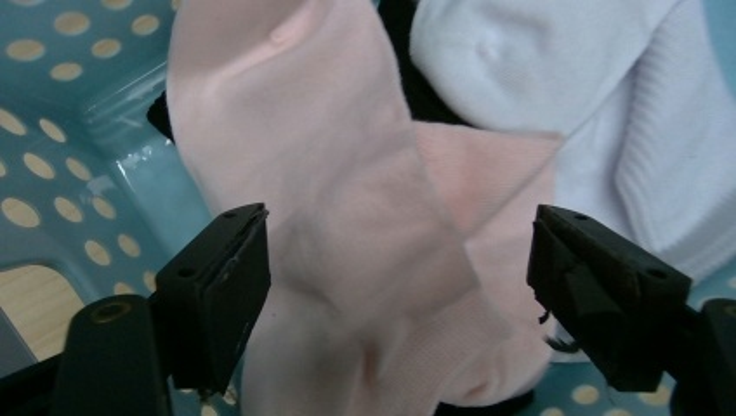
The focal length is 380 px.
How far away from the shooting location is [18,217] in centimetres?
9.3

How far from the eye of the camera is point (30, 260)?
0.091m

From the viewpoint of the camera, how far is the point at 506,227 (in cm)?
13.4

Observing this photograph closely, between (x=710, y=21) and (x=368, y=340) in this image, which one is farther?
(x=710, y=21)

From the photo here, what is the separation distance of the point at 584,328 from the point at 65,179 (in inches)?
5.86

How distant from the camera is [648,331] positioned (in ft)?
0.225

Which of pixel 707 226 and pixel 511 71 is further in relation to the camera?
pixel 707 226

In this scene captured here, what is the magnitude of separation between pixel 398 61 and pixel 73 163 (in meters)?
0.117

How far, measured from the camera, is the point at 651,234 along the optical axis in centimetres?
14.9

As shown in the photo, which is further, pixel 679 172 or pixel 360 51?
pixel 679 172

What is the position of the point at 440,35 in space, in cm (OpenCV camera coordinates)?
(2.5, -5.9, 12.9)

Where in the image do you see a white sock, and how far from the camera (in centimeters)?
[589, 104], 13.3 centimeters

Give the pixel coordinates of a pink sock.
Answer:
[348,226]

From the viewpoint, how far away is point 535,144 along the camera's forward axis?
126 millimetres

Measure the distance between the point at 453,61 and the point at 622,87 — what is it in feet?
0.244

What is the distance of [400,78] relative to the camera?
0.138m

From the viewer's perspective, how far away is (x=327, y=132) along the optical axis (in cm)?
12.9

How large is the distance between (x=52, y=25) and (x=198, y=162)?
5.3cm

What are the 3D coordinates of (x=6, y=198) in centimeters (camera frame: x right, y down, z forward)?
(-9.0, -0.2, 9.3)
